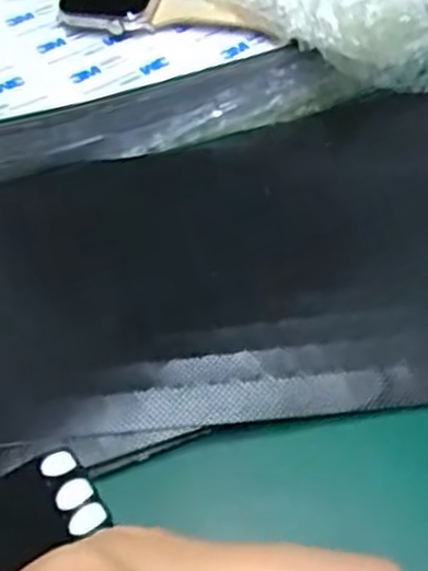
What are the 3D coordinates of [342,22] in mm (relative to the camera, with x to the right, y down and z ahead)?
(49, -101, 281)

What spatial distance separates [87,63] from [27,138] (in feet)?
0.136

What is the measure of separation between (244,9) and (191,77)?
0.118 feet

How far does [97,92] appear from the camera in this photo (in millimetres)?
304

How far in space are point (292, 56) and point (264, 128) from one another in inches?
1.39

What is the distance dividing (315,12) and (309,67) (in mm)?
34

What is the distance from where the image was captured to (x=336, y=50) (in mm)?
283

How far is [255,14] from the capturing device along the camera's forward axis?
304 mm

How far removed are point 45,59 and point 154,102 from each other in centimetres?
5.0

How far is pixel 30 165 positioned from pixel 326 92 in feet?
0.425

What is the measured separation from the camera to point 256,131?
1.092ft

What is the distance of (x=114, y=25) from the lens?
31.7 centimetres

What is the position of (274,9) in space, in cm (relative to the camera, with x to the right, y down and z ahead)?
(2.4, -11.1, 29.6)

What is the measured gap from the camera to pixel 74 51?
0.321 meters

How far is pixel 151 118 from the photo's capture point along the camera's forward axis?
12.49 inches

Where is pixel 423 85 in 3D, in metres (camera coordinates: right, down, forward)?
(0.089, -0.086, 0.314)

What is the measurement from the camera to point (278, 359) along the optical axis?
24.9 cm

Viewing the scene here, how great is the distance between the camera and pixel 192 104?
0.317 meters
